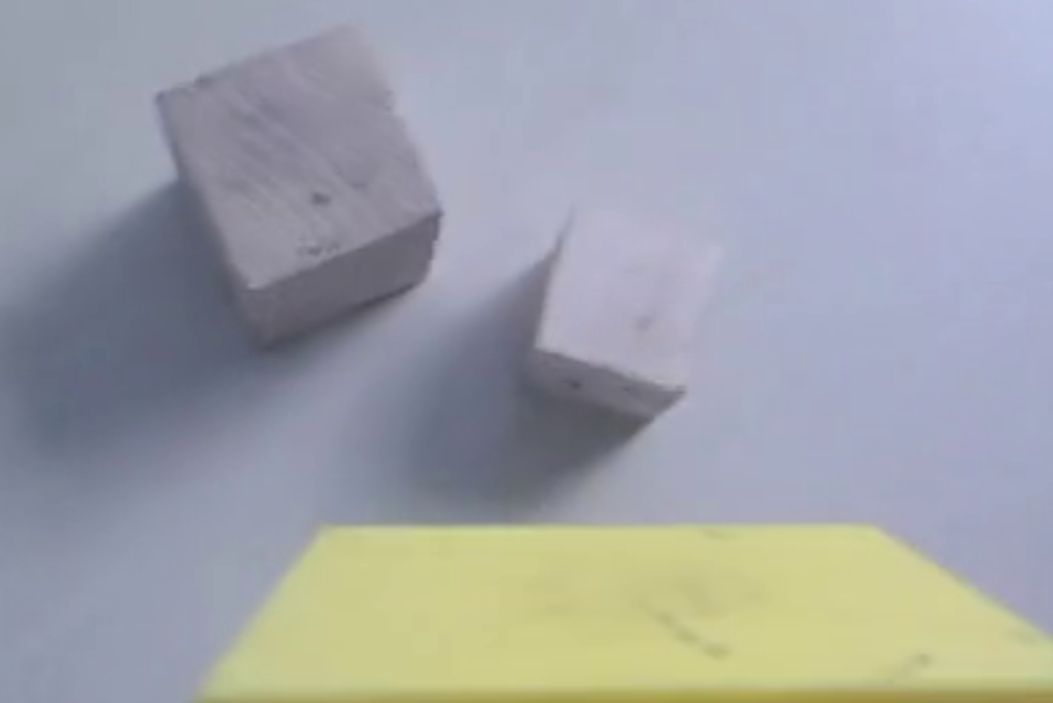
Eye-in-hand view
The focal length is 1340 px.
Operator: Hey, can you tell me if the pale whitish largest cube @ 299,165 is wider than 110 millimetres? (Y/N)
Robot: N
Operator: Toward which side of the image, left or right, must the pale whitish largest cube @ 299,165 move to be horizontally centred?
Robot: right
